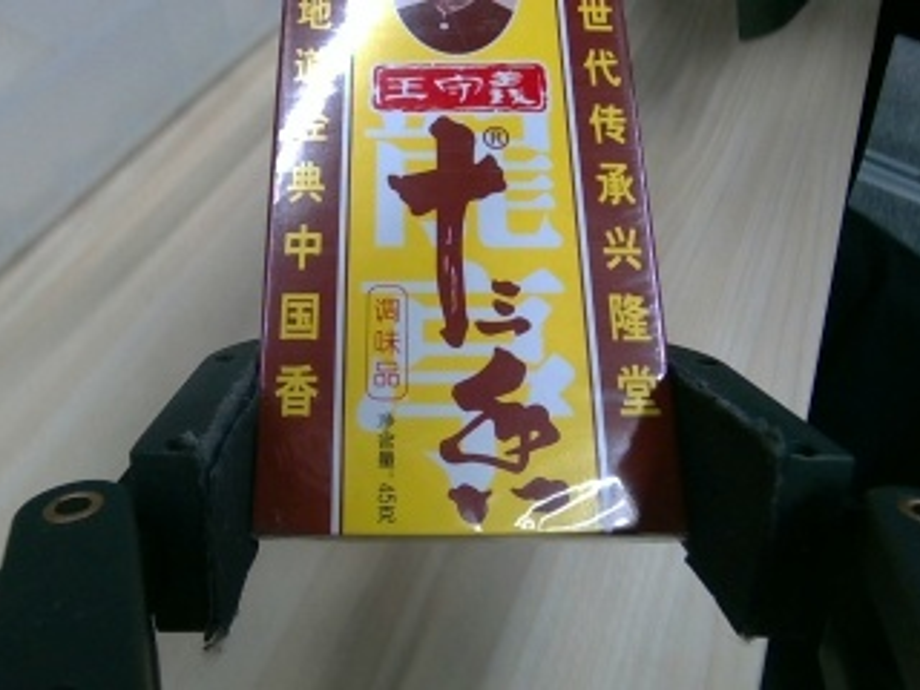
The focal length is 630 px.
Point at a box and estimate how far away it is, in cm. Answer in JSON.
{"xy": [467, 418], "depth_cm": 8.4}
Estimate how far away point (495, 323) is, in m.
0.088
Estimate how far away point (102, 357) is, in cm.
17.5
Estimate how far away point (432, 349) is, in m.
0.087
